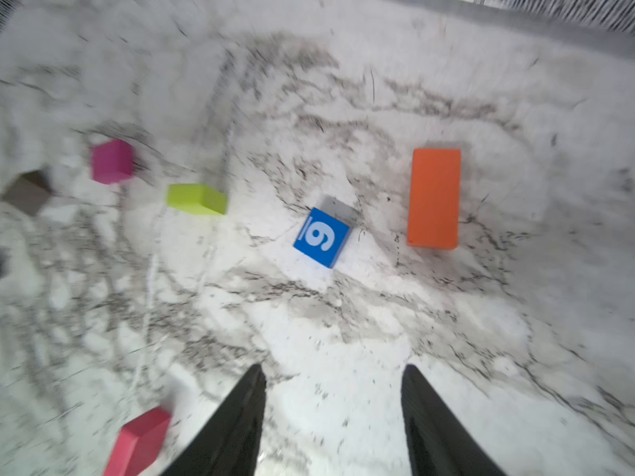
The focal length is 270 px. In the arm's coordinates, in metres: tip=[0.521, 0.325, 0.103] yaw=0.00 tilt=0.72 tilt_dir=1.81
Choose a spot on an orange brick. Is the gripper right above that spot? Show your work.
Orange brick: pixel (434, 197)
Going straight down, the gripper lands at: (357, 340)
Offset right in the image ≈ 0.054 m
Offset up in the image ≈ 0.084 m
Image right, in the arm's axes = (cos(yaw), sin(yaw)) = (cos(0.00), sin(0.00)) = (1.000, 0.000)
Image up, in the arm's axes = (-sin(yaw), cos(yaw)) = (0.000, 1.000)
Move = offset right · image right + offset up · image up = 0.054 · (1.000, 0.000) + 0.084 · (0.000, 1.000) = (0.054, 0.084) m
Goal = tip + move = (0.521, 0.325) + (0.054, 0.084) = (0.575, 0.409) m
Length of the move = √(0.054² + 0.084²) = 0.100 m
Lined up (within 0.02 m)? 0.100 ≥ 0.02, so no
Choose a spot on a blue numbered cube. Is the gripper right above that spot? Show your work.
Blue numbered cube: pixel (322, 237)
Going straight down, the gripper lands at: (357, 340)
Offset right in the image ≈ -0.020 m
Offset up in the image ≈ 0.063 m
Image right, in the arm's axes = (cos(yaw), sin(yaw)) = (cos(0.00), sin(0.00)) = (1.000, 0.000)
Image up, in the arm's axes = (-sin(yaw), cos(yaw)) = (0.000, 1.000)
Move = offset right · image right + offset up · image up = -0.020 · (1.000, 0.000) + 0.063 · (0.000, 1.000) = (-0.020, 0.063) m
Goal = tip + move = (0.521, 0.325) + (-0.020, 0.063) = (0.501, 0.388) m
Length of the move = √((-0.020)² + 0.063²) = 0.066 m
Lined up (within 0.02 m)? 0.066 ≥ 0.02, so no
